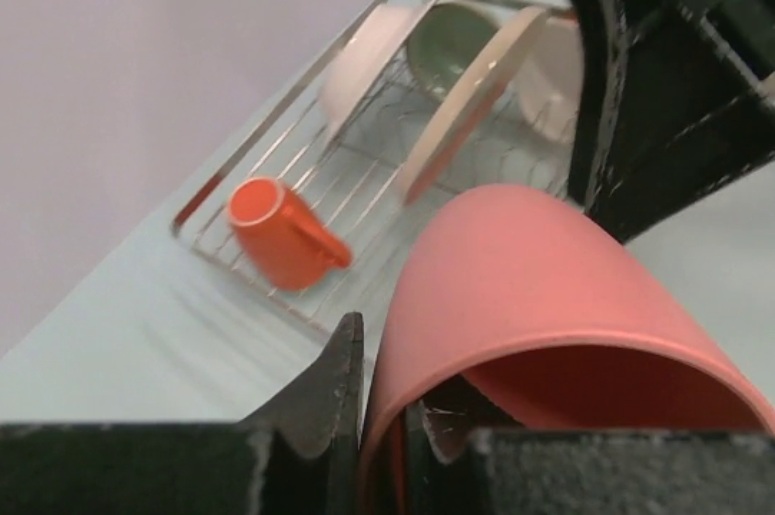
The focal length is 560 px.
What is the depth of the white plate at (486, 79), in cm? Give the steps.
Physical span: about 18.3 cm
Opposite edges: (400, 194), (539, 8)
Span in pixels = sqrt((539 - 400)^2 + (194 - 8)^2) = 232 px
Depth = focal length * physical span / span in pixels = 560 * 18.3 / 232 = 44.2 cm
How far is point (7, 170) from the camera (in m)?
0.576
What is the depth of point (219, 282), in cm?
63.2
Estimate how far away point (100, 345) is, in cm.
63.4
